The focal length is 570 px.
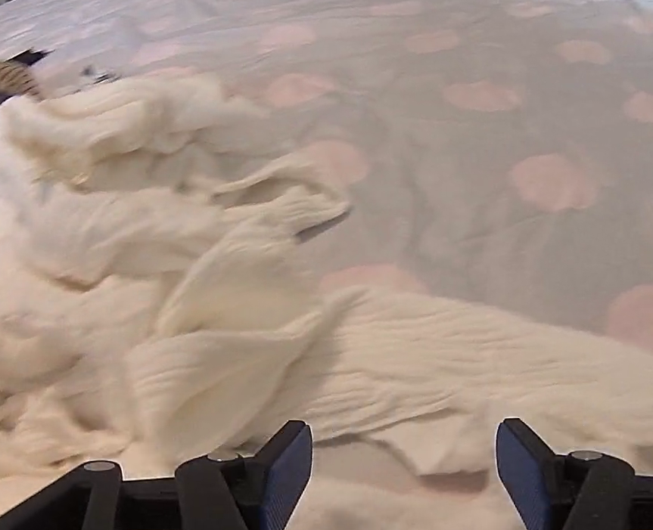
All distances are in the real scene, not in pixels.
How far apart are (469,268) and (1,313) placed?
0.265 meters

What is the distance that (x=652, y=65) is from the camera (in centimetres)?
54.7

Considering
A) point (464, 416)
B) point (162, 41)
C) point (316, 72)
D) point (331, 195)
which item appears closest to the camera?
point (464, 416)

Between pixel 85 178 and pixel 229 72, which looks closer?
pixel 85 178

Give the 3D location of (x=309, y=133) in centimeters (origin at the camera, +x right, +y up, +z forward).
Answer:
(-1.6, 11.3, 48.0)

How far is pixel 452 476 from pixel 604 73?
48.6 centimetres

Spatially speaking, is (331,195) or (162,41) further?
(162,41)

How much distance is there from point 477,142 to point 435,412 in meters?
0.270

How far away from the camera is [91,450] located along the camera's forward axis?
0.756ft

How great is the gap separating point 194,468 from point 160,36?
778 mm

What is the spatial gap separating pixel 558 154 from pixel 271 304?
0.280 meters

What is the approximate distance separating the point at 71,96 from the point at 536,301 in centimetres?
30.0

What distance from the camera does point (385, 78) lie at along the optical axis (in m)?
0.547

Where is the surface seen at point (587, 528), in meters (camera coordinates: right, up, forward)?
(0.036, -0.038, 0.068)

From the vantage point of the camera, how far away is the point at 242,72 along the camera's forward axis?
1.974 ft

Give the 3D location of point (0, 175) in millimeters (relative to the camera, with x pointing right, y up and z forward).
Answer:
(-183, 51, 274)

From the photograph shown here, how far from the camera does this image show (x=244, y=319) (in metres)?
0.274

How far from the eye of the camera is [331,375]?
27.0cm

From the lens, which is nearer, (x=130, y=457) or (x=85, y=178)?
(x=130, y=457)

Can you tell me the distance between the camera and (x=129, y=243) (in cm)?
26.8

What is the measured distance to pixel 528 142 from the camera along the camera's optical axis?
0.440m

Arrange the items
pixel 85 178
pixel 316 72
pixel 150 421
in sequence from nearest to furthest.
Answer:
pixel 150 421 < pixel 85 178 < pixel 316 72

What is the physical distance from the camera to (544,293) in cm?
32.1
